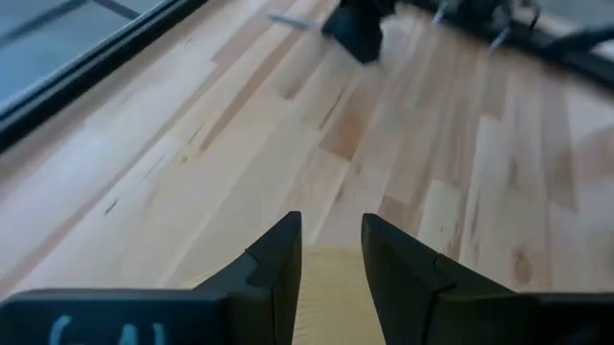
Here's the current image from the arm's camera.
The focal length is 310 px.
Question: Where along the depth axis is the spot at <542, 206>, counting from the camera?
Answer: Looks like 36.0 cm.

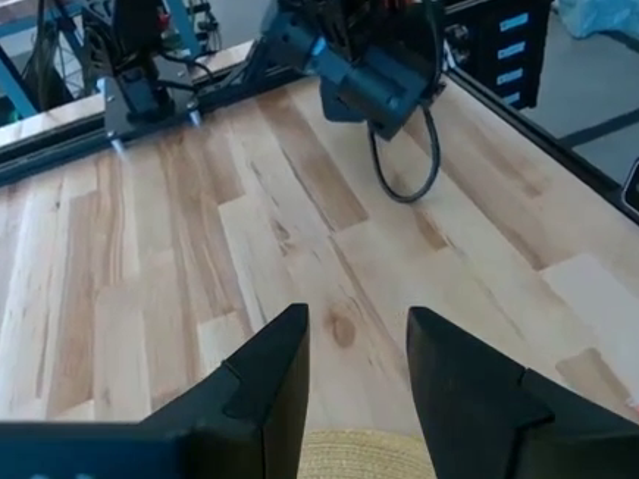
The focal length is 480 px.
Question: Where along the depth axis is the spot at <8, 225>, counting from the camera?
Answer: Looks like 56.8 cm.

